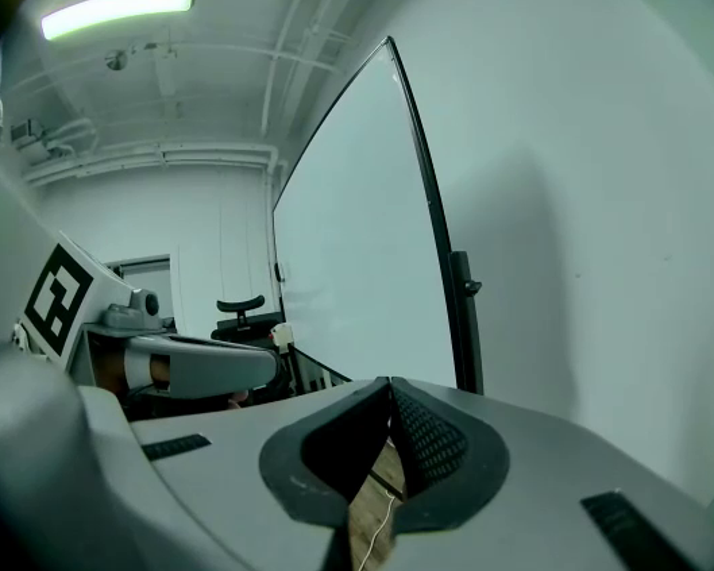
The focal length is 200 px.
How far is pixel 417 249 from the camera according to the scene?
1.114 ft

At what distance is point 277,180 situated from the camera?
2.446m

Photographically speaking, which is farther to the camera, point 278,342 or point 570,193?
point 278,342

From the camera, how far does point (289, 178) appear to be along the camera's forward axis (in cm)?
93.9

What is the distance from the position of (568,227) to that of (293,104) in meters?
2.951

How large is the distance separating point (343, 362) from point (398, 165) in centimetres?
58.3

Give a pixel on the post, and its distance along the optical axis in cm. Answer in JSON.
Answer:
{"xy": [464, 324], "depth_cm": 27.5}

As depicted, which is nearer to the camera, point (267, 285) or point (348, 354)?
point (348, 354)

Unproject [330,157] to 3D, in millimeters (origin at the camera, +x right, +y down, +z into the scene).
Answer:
(-93, -394, 569)

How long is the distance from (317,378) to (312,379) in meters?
0.066

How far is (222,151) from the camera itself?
196.3cm

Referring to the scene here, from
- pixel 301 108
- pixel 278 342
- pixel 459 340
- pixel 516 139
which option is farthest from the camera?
pixel 301 108

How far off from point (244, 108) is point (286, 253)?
276.9 cm

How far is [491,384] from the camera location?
0.584 meters

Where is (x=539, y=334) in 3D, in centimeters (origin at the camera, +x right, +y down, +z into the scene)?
(51.7, 15.0, 44.4)

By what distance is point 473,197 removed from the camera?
576mm

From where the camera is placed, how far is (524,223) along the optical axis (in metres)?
0.449

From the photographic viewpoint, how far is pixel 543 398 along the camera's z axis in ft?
1.402
